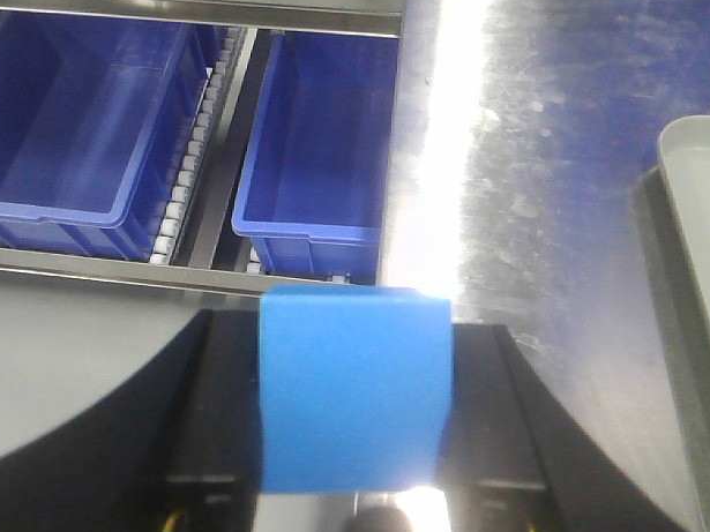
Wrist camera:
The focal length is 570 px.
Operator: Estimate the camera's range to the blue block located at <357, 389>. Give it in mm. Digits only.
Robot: 97
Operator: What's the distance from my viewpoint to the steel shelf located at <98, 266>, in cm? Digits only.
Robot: 90.9
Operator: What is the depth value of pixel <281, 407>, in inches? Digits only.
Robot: 3.8
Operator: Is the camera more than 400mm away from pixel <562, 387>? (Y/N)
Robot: N
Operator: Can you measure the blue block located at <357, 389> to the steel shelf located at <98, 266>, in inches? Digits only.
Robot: 35.8
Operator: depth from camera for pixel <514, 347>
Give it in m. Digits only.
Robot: 0.108
